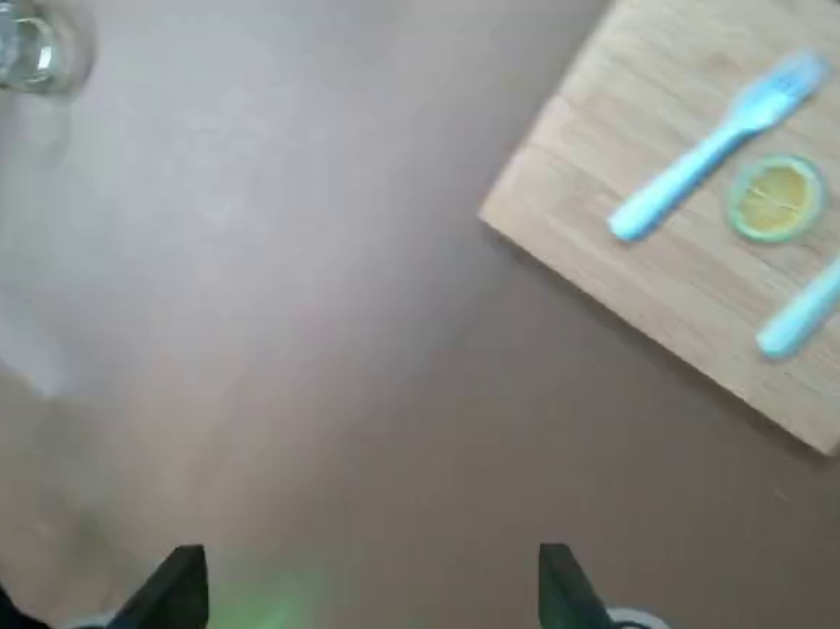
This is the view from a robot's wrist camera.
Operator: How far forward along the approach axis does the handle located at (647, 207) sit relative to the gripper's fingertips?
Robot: 28.9 cm
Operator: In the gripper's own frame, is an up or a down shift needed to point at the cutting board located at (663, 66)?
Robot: up
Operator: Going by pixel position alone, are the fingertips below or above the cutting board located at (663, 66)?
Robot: below
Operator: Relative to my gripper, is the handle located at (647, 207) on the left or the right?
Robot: right
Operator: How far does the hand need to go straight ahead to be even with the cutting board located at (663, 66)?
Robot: 27.8 cm
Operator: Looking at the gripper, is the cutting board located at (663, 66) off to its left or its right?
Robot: right
